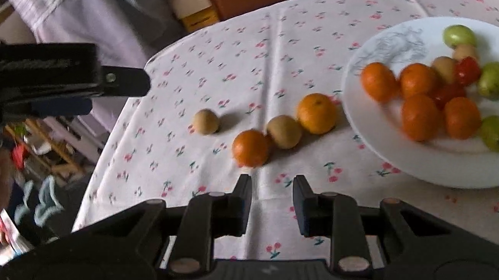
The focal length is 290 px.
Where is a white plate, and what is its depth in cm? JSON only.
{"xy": [442, 162], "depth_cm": 16.5}
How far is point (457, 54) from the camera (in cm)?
20.4
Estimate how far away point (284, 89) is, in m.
0.29
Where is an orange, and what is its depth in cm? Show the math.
Location: (316, 111)
Opposite edges: (302, 99), (331, 128)
Span in the image = √((331 - 302)² + (128 - 99)²) = 41 px
Actual span ≈ 3.4 cm
Distance = focal length × actual span / span in the image = 290 × 3.4 / 41 = 24.0 cm
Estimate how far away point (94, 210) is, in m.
0.26
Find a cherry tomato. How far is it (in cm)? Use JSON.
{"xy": [468, 70], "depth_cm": 18.1}
